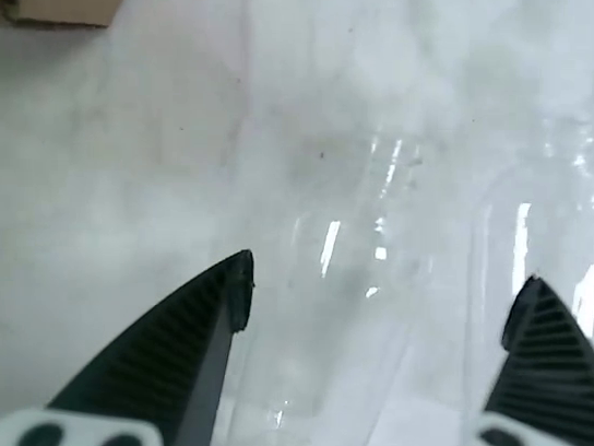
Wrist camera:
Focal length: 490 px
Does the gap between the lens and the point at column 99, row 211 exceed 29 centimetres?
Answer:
no
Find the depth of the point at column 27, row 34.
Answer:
approx. 13.9 centimetres
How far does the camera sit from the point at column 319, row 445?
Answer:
approx. 18.5 centimetres
